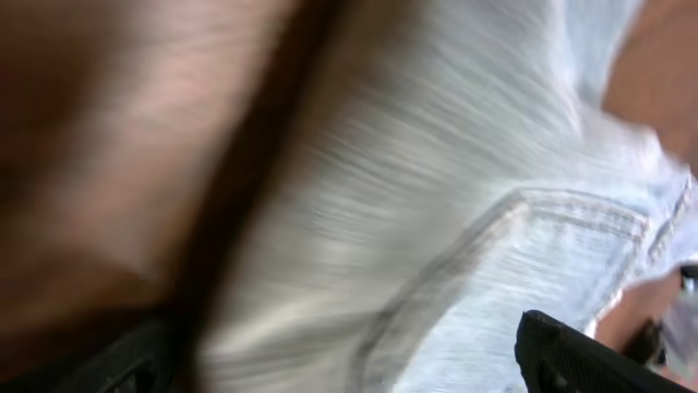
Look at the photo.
(1) Less than 20 cm from the camera: is that where pixel [231, 189] is?
1. No
2. Yes
Solution: 2. Yes
(2) Check: pixel [92, 214] nearer than 3 cm to camera?
1. No
2. Yes
Solution: 1. No
(3) depth of pixel [366, 49]
1. 10 cm
2. 18 cm
Solution: 1. 10 cm
(4) Pixel [536, 57] is how far from the camera?
1. 14 cm
2. 23 cm
3. 9 cm
Solution: 1. 14 cm
(5) Pixel [89, 239] and pixel [536, 57]: distance?
1. 10 cm
2. 16 cm
Solution: 2. 16 cm
(6) camera to pixel [549, 124] distance pls
1. 6 cm
2. 17 cm
3. 12 cm
4. 8 cm
Solution: 2. 17 cm
